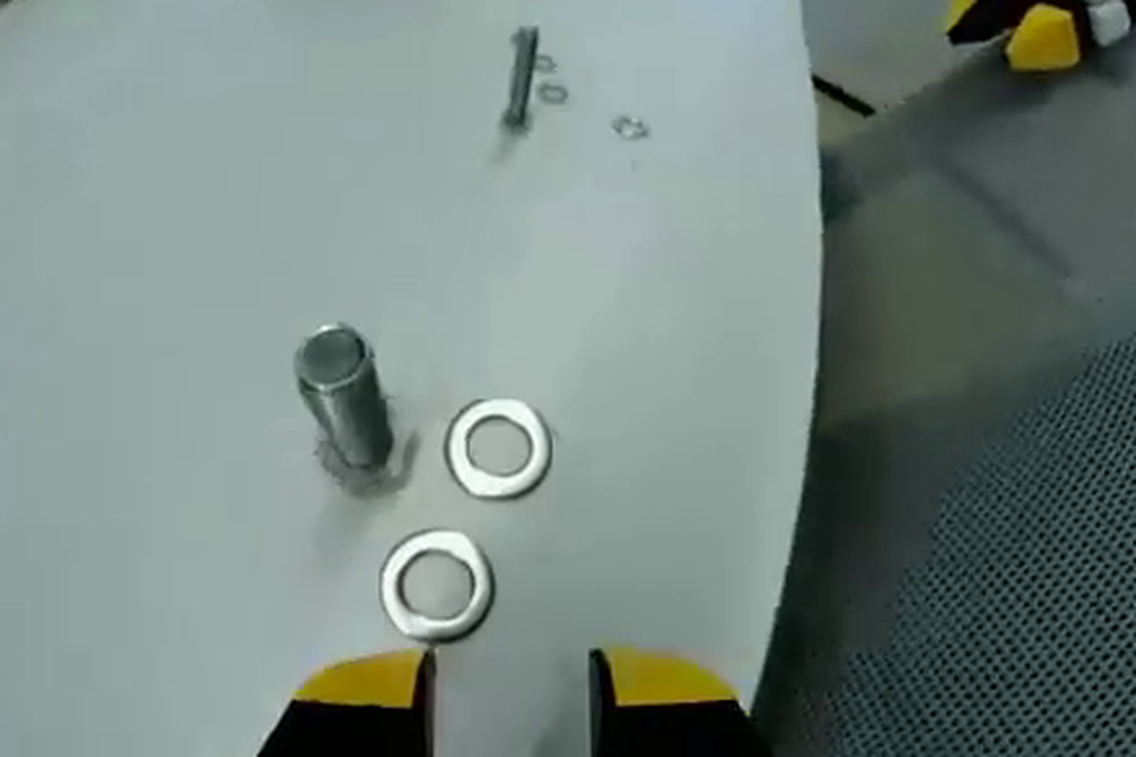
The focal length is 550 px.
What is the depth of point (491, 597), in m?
0.170
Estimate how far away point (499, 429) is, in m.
0.195
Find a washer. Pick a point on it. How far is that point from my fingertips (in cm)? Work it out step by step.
Where the fingertips would meet: at (492, 620), depth ≈ 12.4 cm
Washer: at (449, 543), depth ≈ 17.6 cm
Forward = object depth - fingertip depth = 17.6 - 12.4 = 5.2 cm
Right of the fingertips ≈ -1.5 cm
Down from the fingertips ≈ -0.6 cm
Distance = sqrt(forward^2 + right^2 + down^2) = sqrt(5.2^2 + (-1.5)^2 + (-0.6)^2) = 5.4 cm
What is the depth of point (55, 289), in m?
0.204
